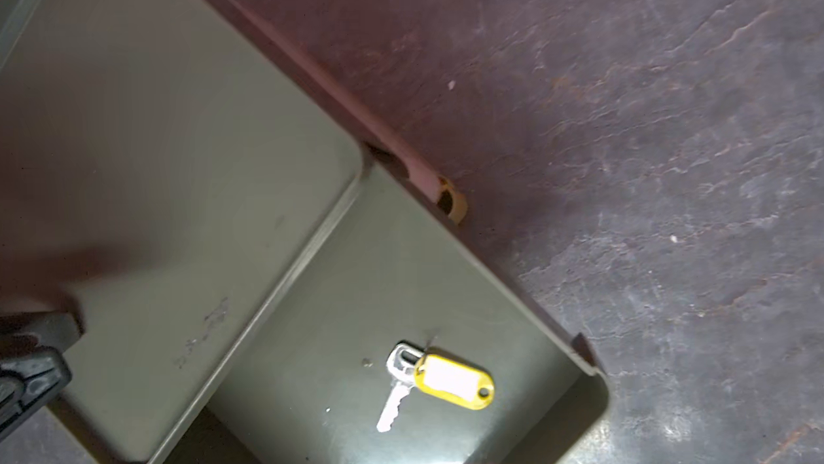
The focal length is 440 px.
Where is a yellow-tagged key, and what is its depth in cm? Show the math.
Location: (451, 381)
Endpoints: (414, 366), (493, 396)
Size in pixels = √((493 − 414)² + (396 − 366)²) = 85 px
True size ≈ 5.0 cm
Distance = focal length × true size / size in pixels = 440 × 5.0 / 85 = 25.9 cm
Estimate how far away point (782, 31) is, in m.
0.360
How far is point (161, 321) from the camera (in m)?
0.218
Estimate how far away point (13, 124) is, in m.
0.226
